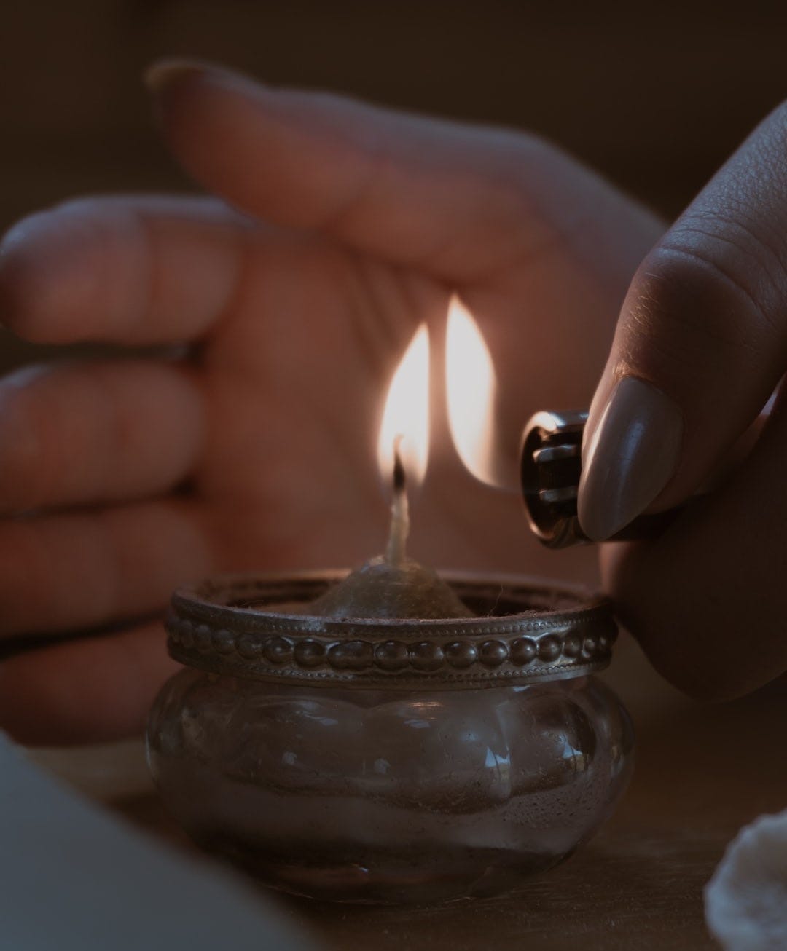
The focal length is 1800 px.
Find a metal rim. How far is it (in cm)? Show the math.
Location: (391, 646)
Opposite edges: (167, 628), (616, 636)
Apparent span = √((616 − 167)² + (636 − 628)²) = 449 px
True span ≈ 5.9 cm
Distance = focal length × true span / apparent span = 1800 × 5.9 / 449 = 23.7 cm
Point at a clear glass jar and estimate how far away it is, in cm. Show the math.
Location: (388, 776)
Opposite edges: (151, 768), (624, 783)
Apparent span = √((624 − 151)² + (783 − 768)²) = 473 px
True span ≈ 6.2 cm
Distance = focal length × true span / apparent span = 1800 × 6.2 / 473 = 23.6 cm
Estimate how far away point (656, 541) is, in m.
0.289
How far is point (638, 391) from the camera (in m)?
0.260
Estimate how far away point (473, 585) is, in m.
0.295
